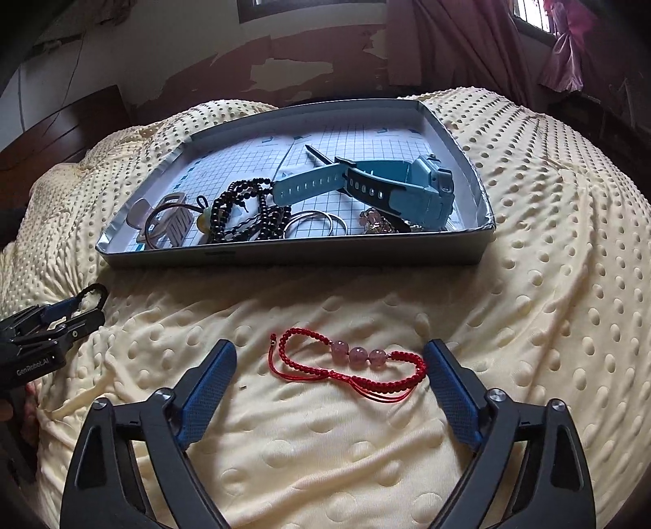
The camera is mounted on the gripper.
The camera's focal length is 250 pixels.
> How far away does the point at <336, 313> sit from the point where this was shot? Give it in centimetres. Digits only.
12.3
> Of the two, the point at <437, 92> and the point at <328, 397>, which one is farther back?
point at <437, 92>
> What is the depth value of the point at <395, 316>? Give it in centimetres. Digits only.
11.5
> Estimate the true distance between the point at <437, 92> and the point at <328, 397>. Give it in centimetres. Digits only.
53.4
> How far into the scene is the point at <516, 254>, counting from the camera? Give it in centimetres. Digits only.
12.3
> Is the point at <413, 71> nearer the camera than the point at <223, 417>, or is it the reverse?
point at <223, 417>
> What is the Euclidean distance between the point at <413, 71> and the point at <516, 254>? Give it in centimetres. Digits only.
97.8
